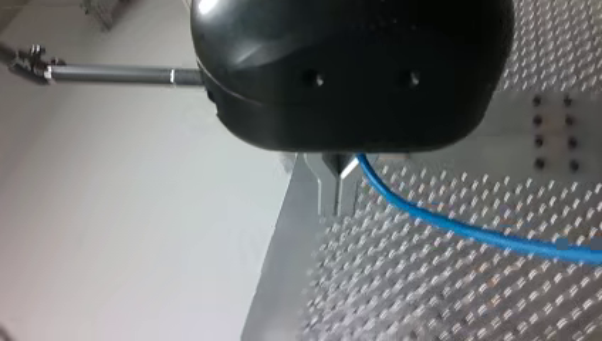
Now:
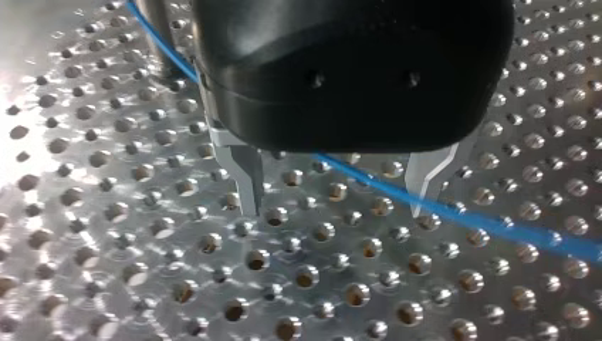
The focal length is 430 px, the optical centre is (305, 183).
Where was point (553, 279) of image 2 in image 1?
out of view
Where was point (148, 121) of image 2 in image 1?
out of view
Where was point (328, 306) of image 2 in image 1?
out of view
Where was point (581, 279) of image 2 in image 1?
out of view
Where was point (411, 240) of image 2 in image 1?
out of view
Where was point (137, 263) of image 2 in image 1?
out of view
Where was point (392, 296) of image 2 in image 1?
out of view
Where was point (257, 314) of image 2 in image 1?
out of view
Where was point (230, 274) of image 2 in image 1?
out of view
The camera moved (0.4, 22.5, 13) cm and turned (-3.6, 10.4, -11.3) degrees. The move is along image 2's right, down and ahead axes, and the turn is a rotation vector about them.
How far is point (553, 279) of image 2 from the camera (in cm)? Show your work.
In image 1: out of view, so can't triangulate
Depth: about 17.0 cm
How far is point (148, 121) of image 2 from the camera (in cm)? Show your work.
In image 1: out of view, so can't triangulate
Depth: about 19.8 cm
